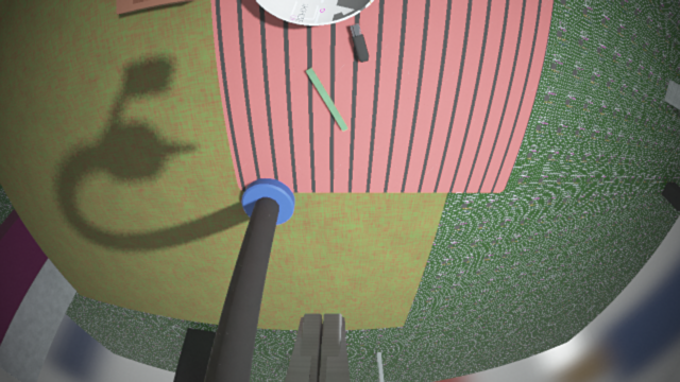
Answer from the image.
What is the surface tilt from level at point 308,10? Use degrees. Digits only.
47
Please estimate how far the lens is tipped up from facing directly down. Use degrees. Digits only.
37
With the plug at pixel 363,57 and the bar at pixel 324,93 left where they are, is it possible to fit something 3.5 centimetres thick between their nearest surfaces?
yes
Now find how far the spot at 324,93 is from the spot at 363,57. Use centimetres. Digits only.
7.2
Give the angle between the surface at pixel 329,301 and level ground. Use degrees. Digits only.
0
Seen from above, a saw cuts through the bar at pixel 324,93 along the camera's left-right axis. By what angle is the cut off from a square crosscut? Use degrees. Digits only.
27
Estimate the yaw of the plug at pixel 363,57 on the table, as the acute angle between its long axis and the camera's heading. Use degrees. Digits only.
14
